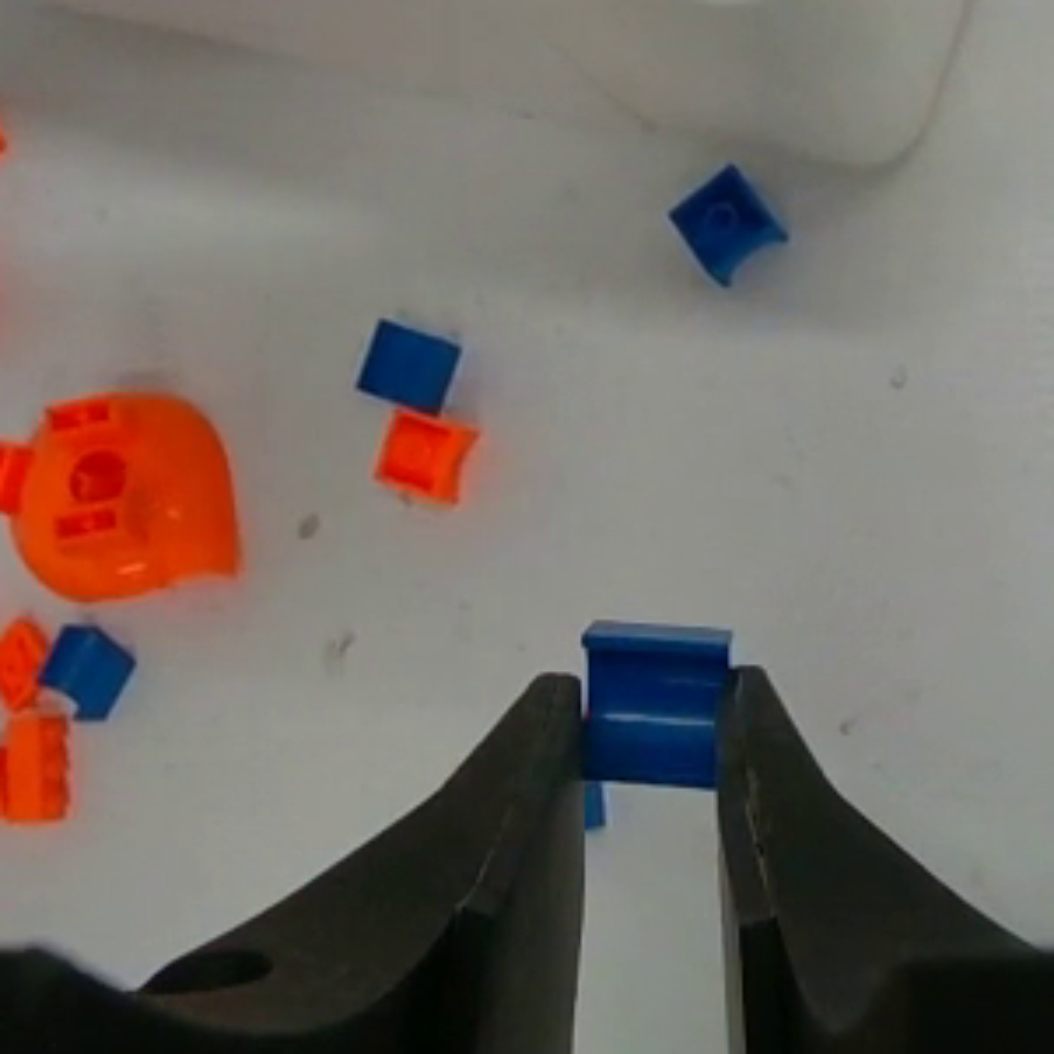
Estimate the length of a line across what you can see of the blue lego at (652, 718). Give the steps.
Actual size ≈ 1.6 cm
Endpoints: (649, 784), (658, 630)
Size in pixels = √((658 − 649)² + (784 − 630)²) = 154 px
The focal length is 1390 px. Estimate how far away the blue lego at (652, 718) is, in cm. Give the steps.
Depth = focal length × actual size / size in pixels = 1390 × 1.6 / 154 = 14.4 cm
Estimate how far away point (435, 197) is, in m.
0.29
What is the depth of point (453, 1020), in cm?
6.7
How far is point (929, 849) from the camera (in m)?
0.24
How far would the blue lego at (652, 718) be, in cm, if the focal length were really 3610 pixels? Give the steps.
Depth = focal length × actual size / size in pixels = 3610 × 1.6 / 154 = 37.5 cm
